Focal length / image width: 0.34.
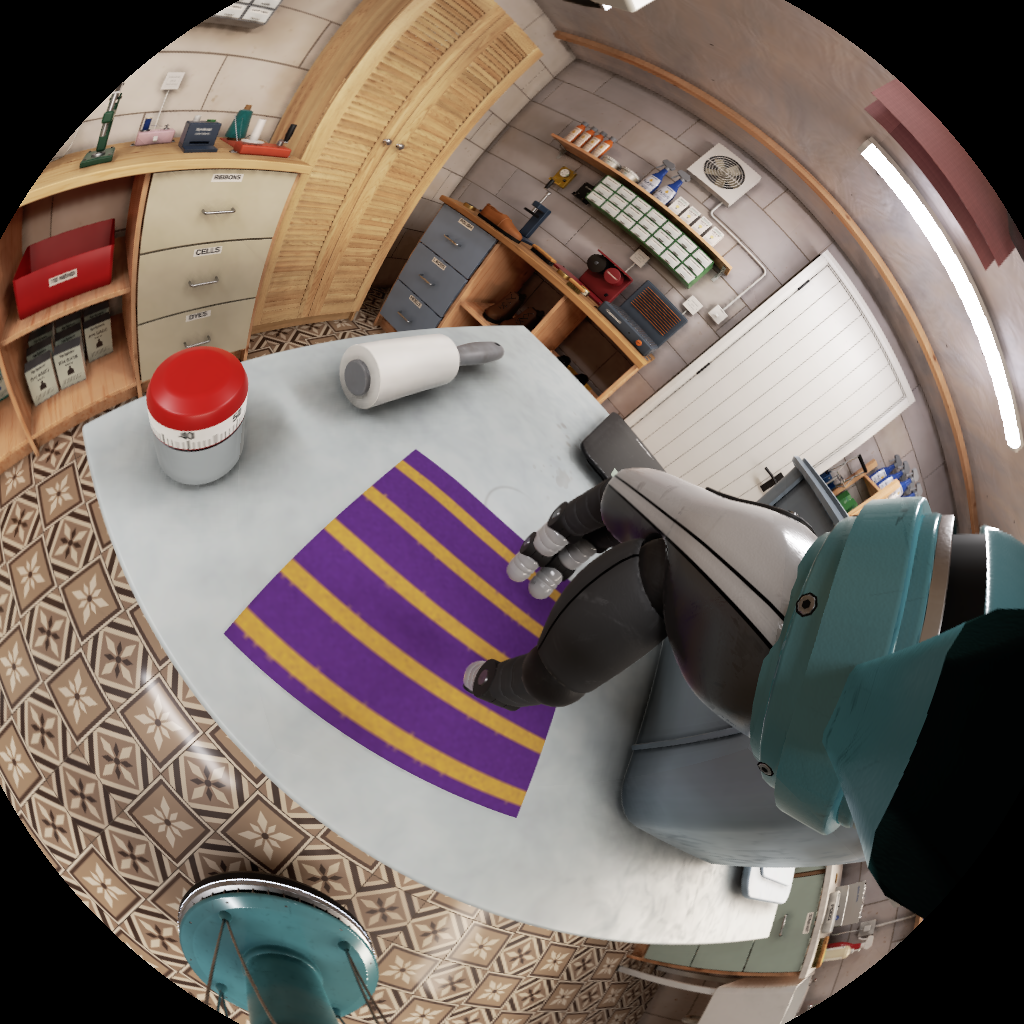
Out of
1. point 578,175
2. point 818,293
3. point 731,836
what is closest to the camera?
point 731,836

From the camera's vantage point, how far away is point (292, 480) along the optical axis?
0.629 ft

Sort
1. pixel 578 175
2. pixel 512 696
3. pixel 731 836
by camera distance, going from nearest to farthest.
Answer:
pixel 512 696, pixel 731 836, pixel 578 175

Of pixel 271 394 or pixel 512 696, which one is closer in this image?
pixel 512 696

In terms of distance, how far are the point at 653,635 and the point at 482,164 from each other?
2.616 metres

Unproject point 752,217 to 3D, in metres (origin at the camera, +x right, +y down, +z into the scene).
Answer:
(1.214, -1.487, 1.008)

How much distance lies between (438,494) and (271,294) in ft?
5.221

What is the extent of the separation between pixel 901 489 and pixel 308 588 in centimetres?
224.5

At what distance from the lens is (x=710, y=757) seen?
0.555ft

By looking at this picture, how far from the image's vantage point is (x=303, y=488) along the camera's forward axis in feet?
0.639

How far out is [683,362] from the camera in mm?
1594

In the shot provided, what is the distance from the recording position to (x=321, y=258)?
3.631 ft

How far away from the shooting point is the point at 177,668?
101mm

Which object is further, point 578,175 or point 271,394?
point 578,175

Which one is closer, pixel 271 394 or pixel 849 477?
pixel 271 394

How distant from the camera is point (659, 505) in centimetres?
9.1

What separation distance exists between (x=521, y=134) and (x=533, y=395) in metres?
2.272

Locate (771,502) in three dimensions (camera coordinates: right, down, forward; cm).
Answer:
(30.3, -1.1, 33.0)

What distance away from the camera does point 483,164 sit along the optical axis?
142.4cm

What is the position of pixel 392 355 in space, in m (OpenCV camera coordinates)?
(-0.090, -0.117, 0.234)

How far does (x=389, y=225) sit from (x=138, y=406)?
173.3cm

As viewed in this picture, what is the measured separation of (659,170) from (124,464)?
7.415 ft

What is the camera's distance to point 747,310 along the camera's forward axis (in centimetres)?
128.8
